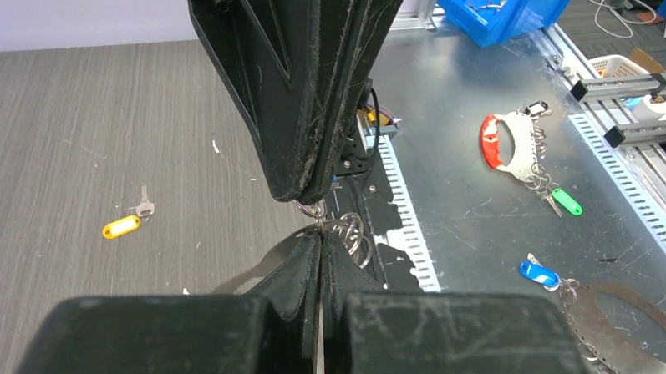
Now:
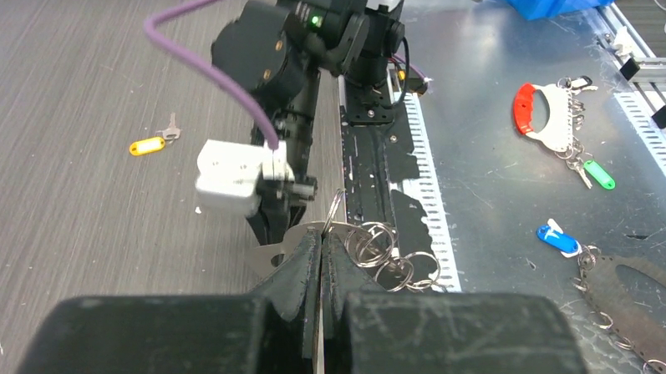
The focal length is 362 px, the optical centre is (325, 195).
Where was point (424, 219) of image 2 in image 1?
[412, 271]
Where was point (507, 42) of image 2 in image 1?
[466, 72]
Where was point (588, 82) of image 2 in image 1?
[545, 107]
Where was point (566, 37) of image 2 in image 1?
[519, 62]
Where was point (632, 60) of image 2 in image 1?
[580, 82]
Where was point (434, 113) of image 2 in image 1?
[407, 156]
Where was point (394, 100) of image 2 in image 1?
[367, 146]
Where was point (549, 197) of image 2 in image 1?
[525, 230]
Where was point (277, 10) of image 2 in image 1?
moved
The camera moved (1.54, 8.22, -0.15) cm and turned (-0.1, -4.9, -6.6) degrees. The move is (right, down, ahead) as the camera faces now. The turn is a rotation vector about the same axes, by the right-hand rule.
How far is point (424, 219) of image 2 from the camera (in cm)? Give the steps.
In image 1: (412, 271)
Lens distortion: small
Without the rotation = (412, 271) rotated by (0.1, 4.9, 6.6) degrees = (436, 284)
Shift in y = 284 - 219 = 65 px
Pixels from centre = 284 - 195 = 89 px
Depth = (focal length * move down - pixels from centre * move ahead) / shift = (362 * 8.22 - 89 * (-0.15)) / 65 = (2975.64 - (-13.35)) / 65 = 2988.99 / 65 = 46.0 cm
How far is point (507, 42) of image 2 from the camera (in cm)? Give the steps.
In image 1: (466, 72)
Lens distortion: small
Without the rotation = (466, 72) rotated by (0.1, 4.9, 6.6) degrees = (517, 86)
Shift in y = 86 - 42 = 44 px
Pixels from centre = 86 - 195 = -109 px
Depth = (focal length * move down - pixels from centre * move ahead) / shift = (362 * 8.22 - (-109) * (-0.15)) / 44 = (2975.64 - 16.35) / 44 = 2959.29 / 44 = 67.3 cm
